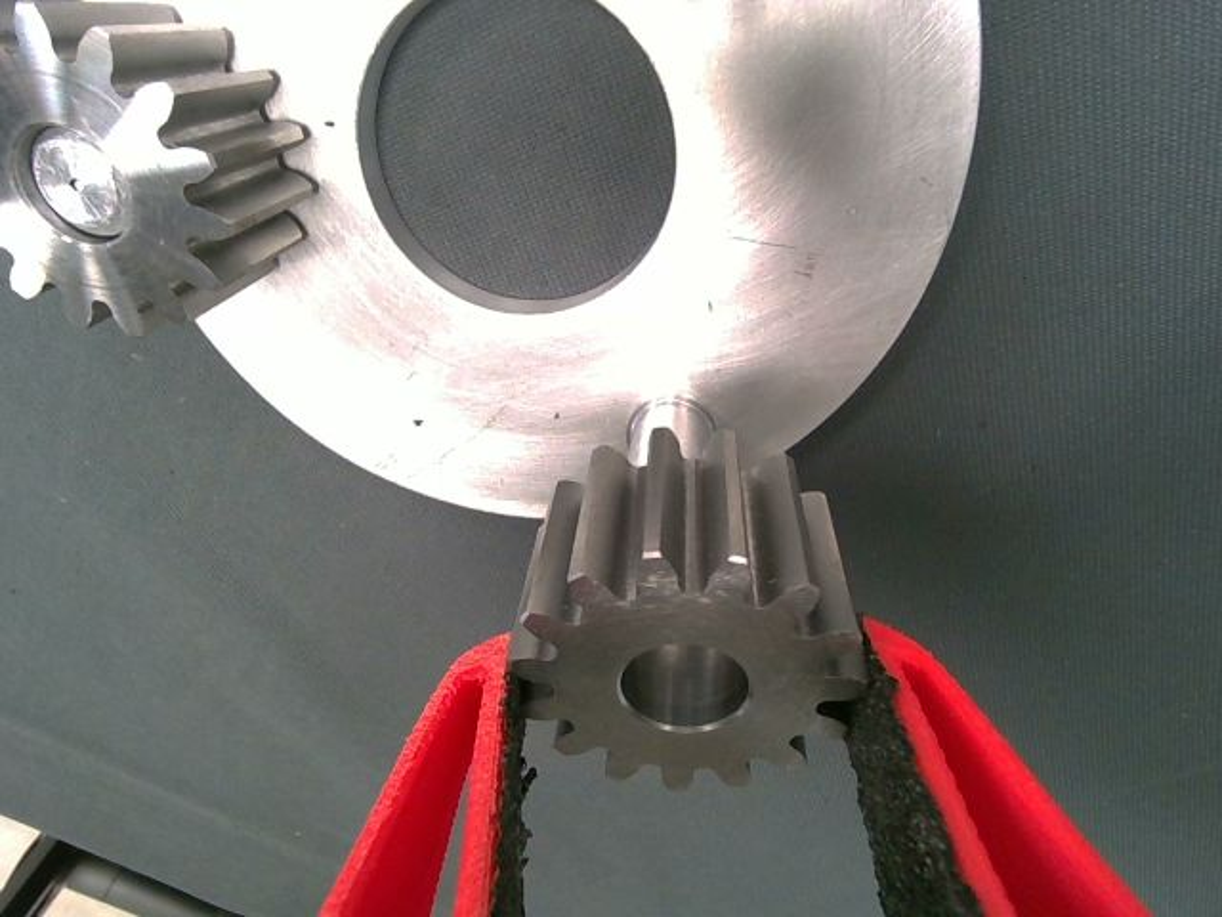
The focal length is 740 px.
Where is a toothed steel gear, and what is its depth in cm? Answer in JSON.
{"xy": [682, 640], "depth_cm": 8.1}
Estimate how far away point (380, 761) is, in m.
0.211
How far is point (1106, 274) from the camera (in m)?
0.123
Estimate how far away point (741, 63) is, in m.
0.108
